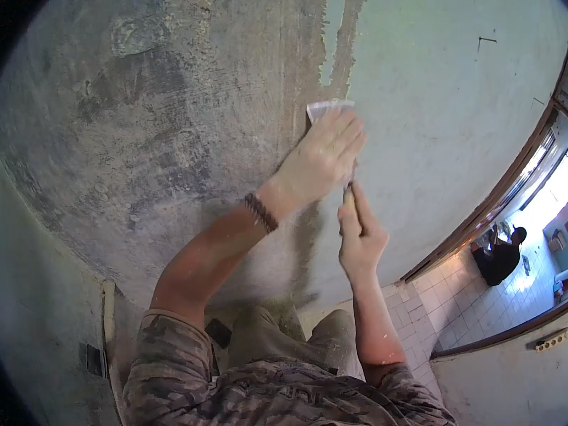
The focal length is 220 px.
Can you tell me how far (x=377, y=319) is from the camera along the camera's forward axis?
286mm

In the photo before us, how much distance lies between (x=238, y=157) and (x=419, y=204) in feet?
1.860

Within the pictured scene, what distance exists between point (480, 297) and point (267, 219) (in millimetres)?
2662

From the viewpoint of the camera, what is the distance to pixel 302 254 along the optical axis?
0.607 meters

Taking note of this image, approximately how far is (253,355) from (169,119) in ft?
1.950

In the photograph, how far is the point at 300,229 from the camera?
1.637 feet

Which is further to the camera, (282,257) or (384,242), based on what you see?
(282,257)

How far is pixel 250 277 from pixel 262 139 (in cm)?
48.1

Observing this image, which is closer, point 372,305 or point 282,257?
point 372,305

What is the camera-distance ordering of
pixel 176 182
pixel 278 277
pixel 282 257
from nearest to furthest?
pixel 176 182, pixel 282 257, pixel 278 277

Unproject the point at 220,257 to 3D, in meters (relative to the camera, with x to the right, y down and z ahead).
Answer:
(-0.081, 0.055, 0.263)

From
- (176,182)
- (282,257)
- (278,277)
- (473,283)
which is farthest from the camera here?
(473,283)

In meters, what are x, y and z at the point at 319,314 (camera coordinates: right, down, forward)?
(0.250, 0.749, 1.478)

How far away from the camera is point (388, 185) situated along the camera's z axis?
45.4 centimetres

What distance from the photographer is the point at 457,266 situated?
177.6cm

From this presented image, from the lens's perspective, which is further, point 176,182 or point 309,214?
point 309,214

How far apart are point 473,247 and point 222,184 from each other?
286.3 cm

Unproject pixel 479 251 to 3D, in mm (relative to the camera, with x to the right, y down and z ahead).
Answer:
(2369, 475, 1829)

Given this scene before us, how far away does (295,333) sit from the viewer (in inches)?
30.66

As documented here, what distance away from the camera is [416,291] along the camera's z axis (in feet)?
5.300

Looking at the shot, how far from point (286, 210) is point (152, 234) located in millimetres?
278

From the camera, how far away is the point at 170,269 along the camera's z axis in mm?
256

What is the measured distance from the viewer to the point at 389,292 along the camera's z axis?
5.339 feet
